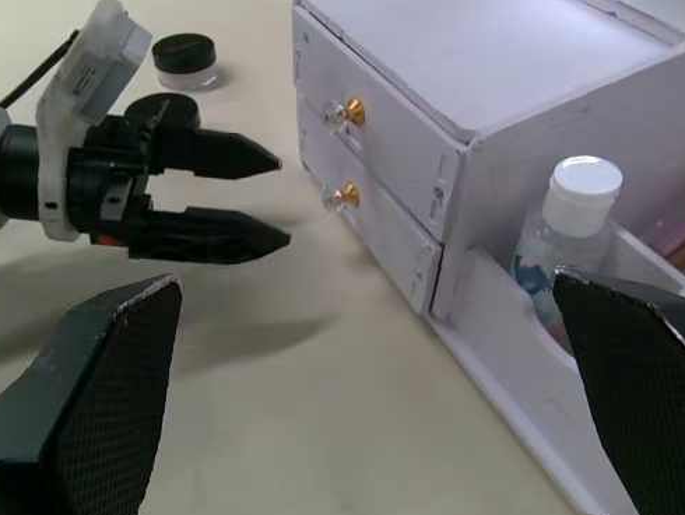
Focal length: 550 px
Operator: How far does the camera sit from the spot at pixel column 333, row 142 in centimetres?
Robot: around 30.3 centimetres
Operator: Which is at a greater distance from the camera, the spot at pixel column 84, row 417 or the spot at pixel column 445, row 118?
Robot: the spot at pixel column 445, row 118
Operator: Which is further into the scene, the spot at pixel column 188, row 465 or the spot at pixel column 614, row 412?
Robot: the spot at pixel column 188, row 465
